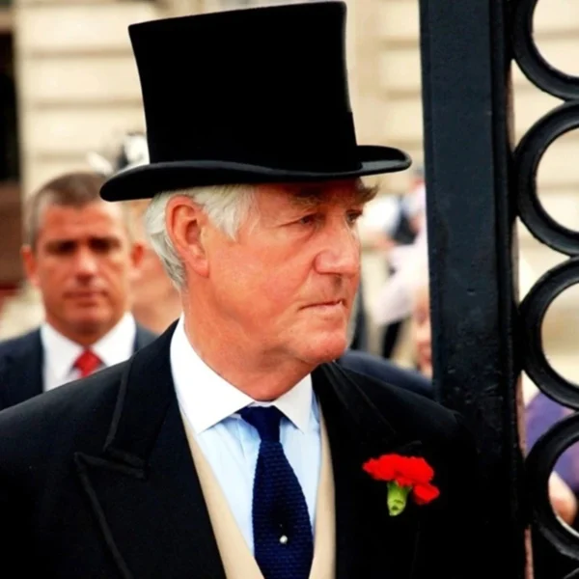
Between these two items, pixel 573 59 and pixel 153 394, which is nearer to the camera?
pixel 153 394

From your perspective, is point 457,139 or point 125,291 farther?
point 125,291

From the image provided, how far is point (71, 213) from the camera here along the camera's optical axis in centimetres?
1099

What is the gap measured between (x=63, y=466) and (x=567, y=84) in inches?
43.0

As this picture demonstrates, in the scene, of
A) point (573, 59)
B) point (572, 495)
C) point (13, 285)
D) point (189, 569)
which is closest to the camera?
point (189, 569)

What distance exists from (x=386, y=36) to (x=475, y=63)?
3126cm

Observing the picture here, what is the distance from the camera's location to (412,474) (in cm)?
555

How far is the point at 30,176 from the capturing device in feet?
118

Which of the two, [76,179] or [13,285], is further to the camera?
[13,285]

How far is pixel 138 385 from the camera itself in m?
5.72

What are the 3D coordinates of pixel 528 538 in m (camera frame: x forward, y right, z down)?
(5.83, 0.42, 0.44)

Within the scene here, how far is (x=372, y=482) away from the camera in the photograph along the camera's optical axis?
5741 mm

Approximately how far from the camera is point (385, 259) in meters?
22.7

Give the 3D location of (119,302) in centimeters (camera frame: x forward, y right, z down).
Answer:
(1101, -57, 4)

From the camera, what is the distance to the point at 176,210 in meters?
5.69

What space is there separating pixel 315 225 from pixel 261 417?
365 millimetres

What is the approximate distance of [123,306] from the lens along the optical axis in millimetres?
11031

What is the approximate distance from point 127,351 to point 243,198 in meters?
5.37

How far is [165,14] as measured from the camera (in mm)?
34596

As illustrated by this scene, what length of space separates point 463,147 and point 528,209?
0.52 feet

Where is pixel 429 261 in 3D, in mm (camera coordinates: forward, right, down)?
(5851, 249, -51)

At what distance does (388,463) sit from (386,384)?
21.9 inches

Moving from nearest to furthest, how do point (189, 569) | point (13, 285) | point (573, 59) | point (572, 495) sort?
1. point (189, 569)
2. point (572, 495)
3. point (573, 59)
4. point (13, 285)
